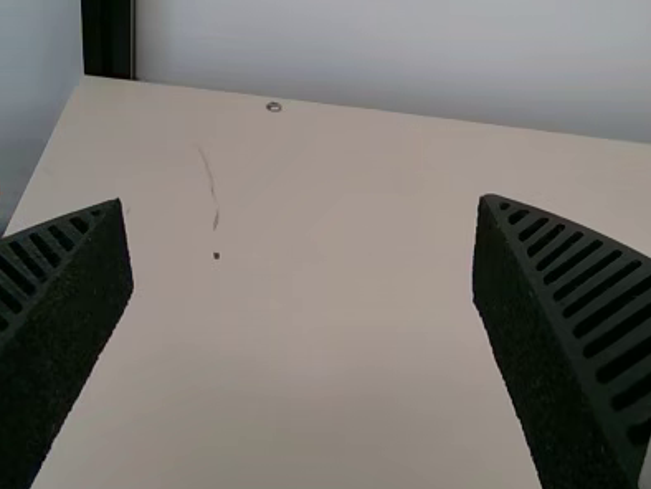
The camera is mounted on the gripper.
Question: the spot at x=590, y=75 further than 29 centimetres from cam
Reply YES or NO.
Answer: YES

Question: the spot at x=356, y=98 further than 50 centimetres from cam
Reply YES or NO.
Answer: YES

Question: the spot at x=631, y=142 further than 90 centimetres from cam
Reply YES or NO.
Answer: NO

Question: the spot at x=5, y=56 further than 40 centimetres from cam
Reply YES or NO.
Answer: YES

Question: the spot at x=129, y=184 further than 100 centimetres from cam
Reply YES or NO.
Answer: NO

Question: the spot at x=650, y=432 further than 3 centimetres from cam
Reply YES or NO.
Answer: YES

